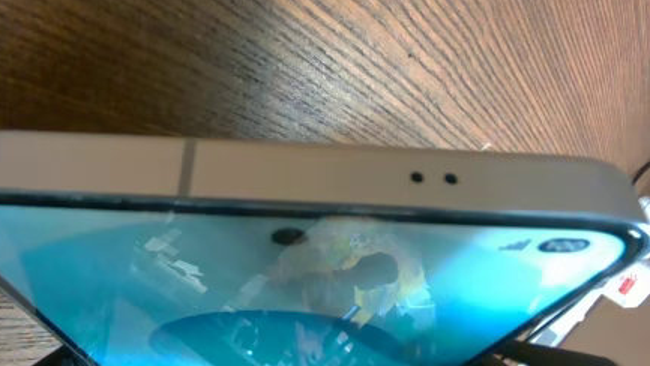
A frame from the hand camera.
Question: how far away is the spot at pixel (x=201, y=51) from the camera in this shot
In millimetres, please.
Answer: Somewhere near 97 millimetres.

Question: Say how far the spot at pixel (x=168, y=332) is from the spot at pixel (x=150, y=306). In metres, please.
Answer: The distance is about 0.009 metres.

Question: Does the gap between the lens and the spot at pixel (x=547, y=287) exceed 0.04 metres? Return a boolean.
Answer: true

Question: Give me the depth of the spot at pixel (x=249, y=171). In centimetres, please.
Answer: 5.0 centimetres.

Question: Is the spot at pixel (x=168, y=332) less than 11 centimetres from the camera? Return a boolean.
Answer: true

